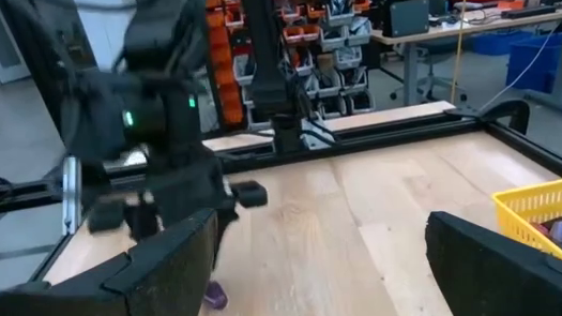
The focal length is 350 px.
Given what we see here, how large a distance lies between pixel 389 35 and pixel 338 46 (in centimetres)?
30.7

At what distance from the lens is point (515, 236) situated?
35.2 cm

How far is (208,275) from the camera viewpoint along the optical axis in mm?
97

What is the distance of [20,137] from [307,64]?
10.403 ft

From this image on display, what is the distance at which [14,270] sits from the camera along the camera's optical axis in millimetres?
1790

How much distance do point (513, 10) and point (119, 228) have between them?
8.795 feet

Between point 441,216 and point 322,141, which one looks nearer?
point 441,216

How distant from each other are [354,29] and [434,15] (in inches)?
25.30

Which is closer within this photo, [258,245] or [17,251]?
[258,245]

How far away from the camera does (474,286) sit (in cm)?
8.0

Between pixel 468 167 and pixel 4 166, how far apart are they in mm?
3545

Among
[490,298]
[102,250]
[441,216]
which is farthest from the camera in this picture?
[102,250]

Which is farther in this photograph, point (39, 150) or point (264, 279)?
point (39, 150)

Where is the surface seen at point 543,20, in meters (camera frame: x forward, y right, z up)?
(2.061, 1.593, 0.831)

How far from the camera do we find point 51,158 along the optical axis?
2.962m

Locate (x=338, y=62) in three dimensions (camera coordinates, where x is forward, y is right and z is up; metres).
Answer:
(2.176, 0.366, 0.600)

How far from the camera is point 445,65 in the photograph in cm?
351.7

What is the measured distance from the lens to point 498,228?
405 mm

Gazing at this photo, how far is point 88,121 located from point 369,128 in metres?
0.524

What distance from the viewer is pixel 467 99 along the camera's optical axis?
2.899 metres

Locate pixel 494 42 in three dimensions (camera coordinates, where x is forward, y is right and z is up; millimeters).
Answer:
(3671, 2298, 1245)

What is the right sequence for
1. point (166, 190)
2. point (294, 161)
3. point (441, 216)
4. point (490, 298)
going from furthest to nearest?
point (294, 161), point (166, 190), point (441, 216), point (490, 298)

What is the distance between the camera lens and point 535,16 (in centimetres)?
205.8
